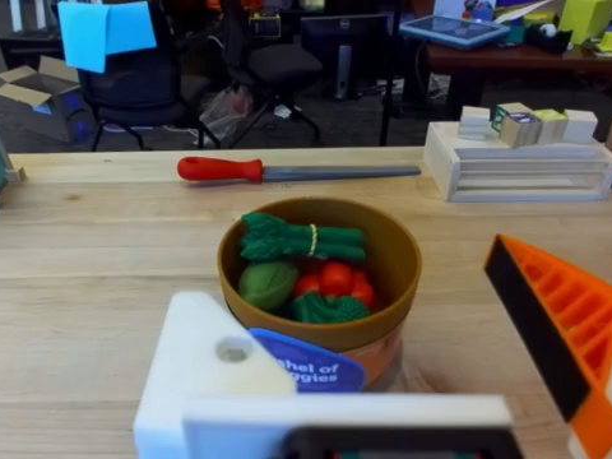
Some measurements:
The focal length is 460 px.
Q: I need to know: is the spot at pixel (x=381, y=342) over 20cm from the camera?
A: Yes.
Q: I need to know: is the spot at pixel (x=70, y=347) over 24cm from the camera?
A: Yes.
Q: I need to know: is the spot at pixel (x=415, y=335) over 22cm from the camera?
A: Yes.
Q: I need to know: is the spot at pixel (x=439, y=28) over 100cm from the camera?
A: Yes.
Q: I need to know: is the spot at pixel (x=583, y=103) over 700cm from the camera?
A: No.
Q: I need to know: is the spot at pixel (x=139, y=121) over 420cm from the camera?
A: No.
